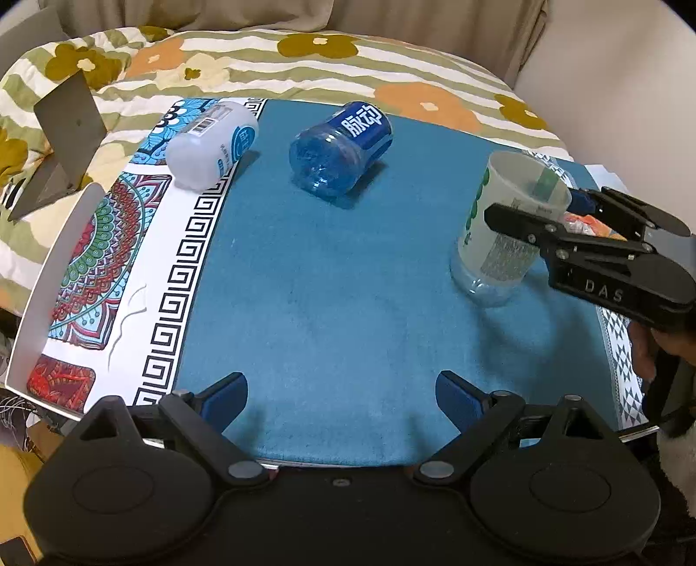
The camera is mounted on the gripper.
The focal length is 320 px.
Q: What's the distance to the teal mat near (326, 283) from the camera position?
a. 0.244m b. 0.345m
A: a
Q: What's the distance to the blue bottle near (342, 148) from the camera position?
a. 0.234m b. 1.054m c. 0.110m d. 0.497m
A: a
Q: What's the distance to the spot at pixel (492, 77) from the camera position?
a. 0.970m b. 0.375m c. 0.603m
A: a
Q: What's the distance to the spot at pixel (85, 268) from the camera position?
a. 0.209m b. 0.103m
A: a
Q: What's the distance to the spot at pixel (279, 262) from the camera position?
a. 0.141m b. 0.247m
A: b
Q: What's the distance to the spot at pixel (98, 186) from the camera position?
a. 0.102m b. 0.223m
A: b
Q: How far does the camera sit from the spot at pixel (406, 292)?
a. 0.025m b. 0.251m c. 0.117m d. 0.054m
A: b
